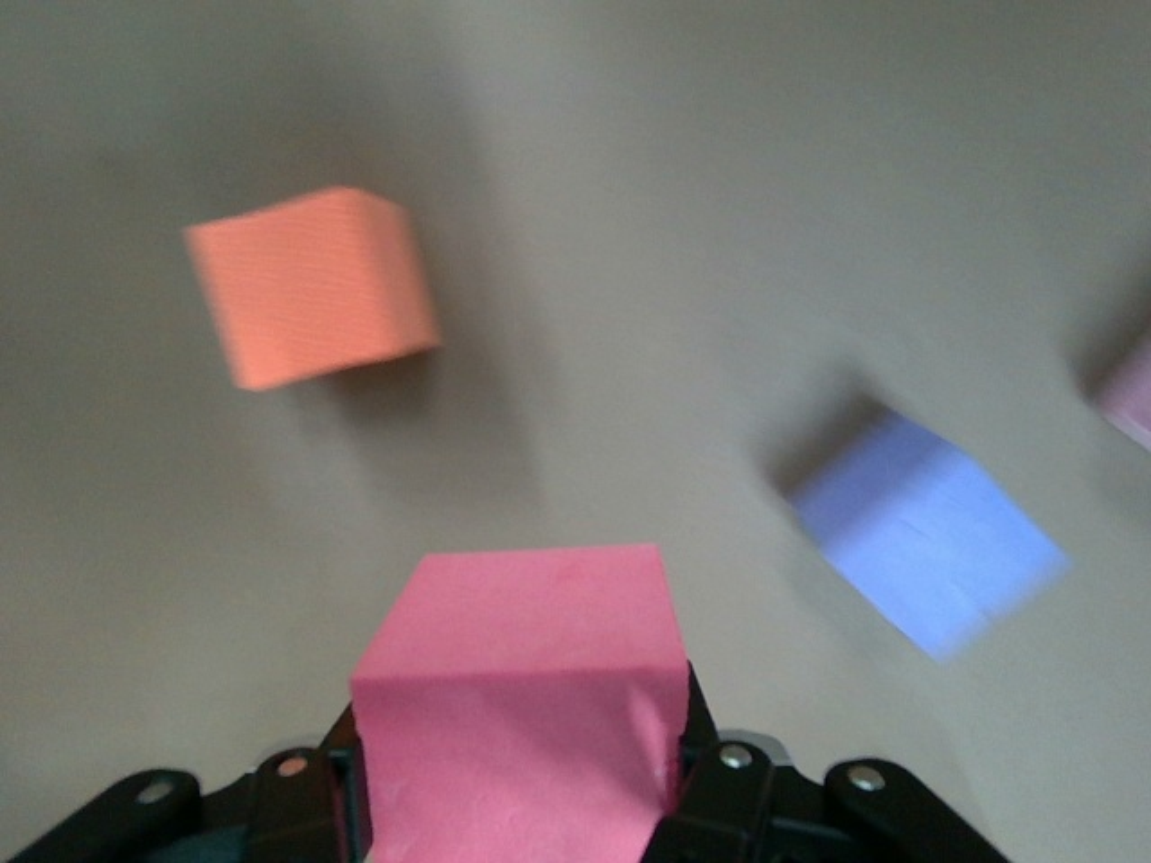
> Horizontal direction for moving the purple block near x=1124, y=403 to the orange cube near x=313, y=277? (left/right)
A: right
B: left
B
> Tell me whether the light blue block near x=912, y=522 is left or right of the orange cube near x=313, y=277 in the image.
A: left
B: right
B
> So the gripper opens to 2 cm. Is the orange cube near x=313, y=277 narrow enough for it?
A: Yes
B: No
B
